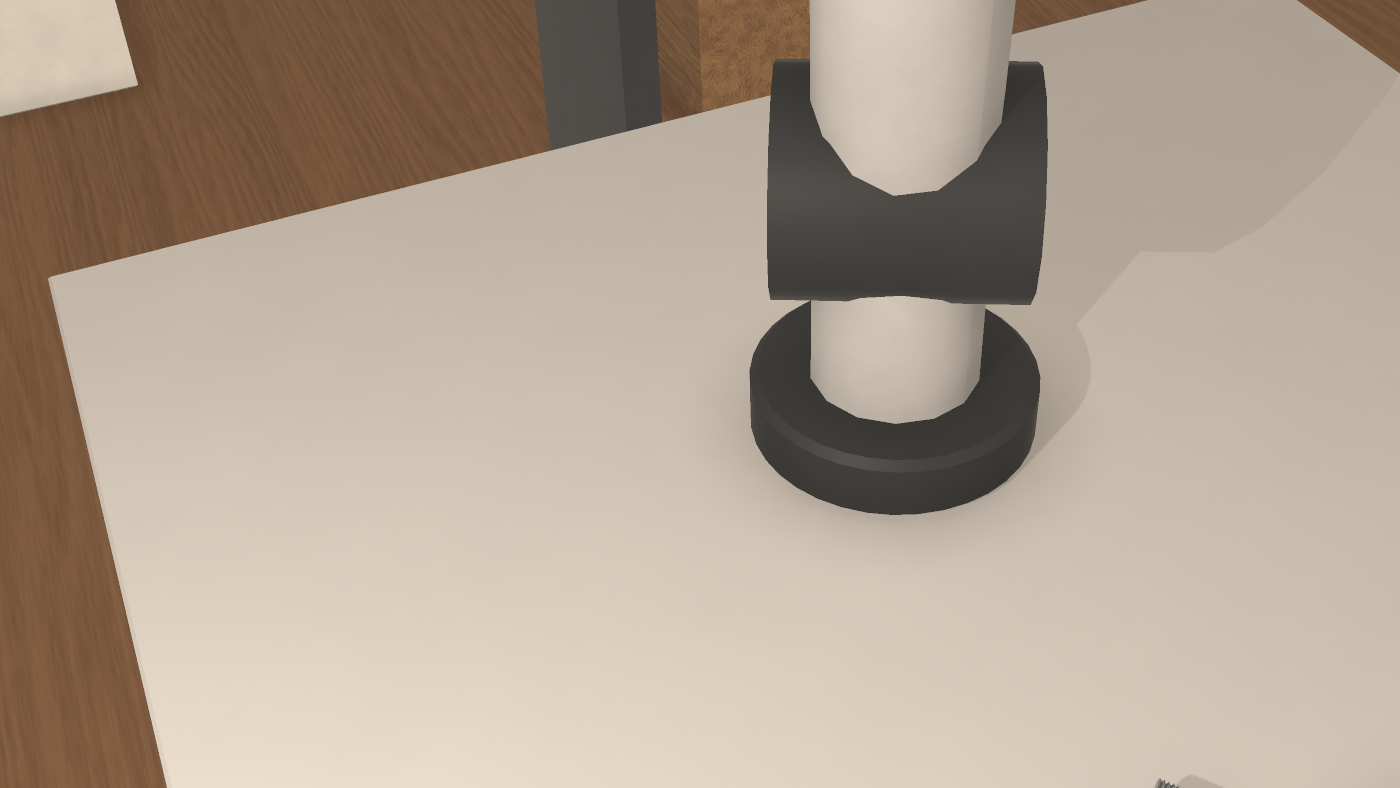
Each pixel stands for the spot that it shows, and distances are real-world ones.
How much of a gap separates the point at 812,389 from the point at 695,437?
67 millimetres

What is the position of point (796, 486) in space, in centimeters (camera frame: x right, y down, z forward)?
(4.6, 4.4, 85.6)

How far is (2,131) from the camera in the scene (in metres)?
2.64

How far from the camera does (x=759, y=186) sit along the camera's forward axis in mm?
1054

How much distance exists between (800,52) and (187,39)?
3.234ft

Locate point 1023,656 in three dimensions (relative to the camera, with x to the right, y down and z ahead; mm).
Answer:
(139, 113, 778)

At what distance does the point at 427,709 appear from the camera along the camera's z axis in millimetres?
767

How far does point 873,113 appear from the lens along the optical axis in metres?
0.72

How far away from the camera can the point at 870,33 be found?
68.8cm

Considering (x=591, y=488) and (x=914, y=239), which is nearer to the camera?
(x=914, y=239)

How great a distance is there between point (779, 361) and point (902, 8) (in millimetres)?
245

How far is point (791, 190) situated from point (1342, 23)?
224.7 cm

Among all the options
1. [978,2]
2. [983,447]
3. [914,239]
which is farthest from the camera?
[983,447]

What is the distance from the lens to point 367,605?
2.670 feet

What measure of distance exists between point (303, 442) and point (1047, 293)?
39.7 cm

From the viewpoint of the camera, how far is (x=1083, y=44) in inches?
45.82

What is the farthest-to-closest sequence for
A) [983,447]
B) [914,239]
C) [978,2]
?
[983,447]
[914,239]
[978,2]

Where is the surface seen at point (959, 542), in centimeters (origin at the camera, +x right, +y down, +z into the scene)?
(11.9, 6.8, 83.1)

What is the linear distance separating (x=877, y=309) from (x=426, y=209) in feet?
1.15

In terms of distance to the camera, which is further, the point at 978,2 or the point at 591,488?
the point at 591,488

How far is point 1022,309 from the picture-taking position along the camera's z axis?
0.96 metres

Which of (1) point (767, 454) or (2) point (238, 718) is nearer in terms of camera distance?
(2) point (238, 718)

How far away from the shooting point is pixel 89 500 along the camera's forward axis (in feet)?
6.69
